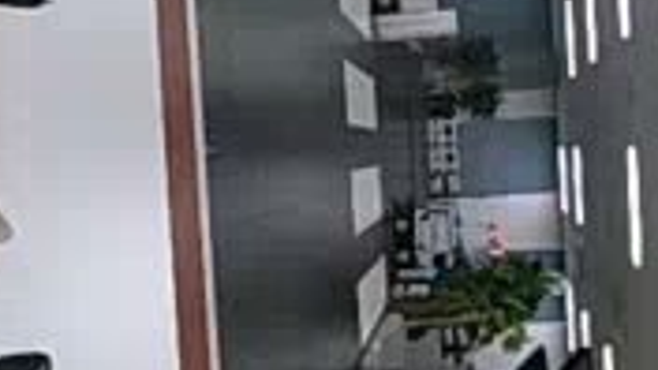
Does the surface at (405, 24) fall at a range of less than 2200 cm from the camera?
Yes.
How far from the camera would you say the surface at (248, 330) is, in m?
Roughly 3.729 m from the viewpoint.
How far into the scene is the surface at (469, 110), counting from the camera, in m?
9.855 m or so.
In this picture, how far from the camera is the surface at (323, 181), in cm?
Roughly 563.9 cm.
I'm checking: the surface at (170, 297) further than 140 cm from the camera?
No.
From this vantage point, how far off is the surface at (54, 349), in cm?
46.5 cm from the camera.
